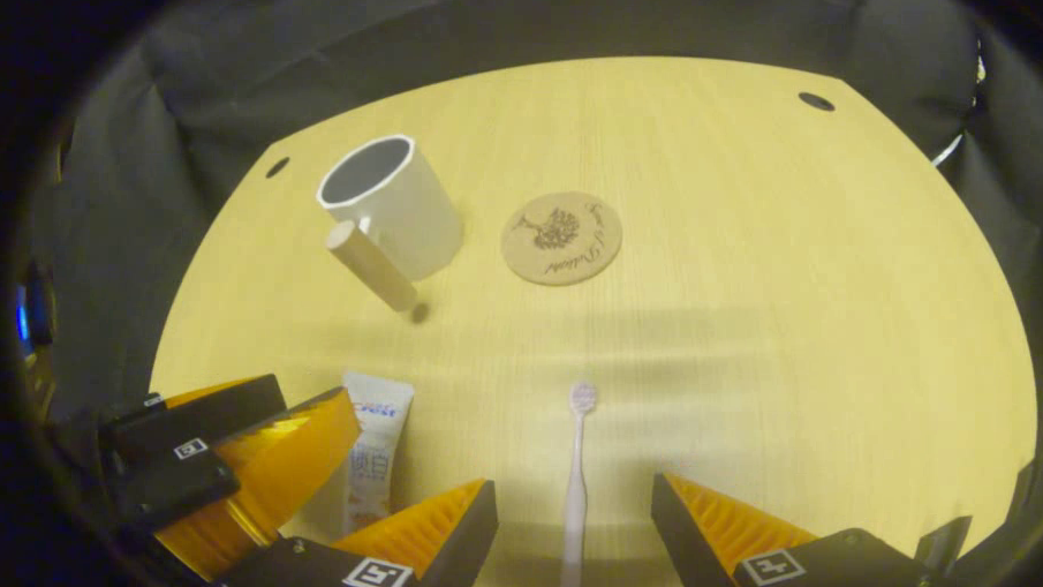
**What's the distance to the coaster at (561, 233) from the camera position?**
27.3 centimeters

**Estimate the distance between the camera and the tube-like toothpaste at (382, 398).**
22.4 centimeters

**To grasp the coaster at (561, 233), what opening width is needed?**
9.1 centimeters

